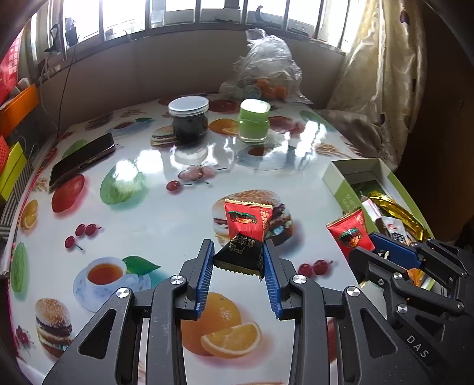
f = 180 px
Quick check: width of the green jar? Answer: around 5.1 centimeters
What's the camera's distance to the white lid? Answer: around 26.6 centimeters
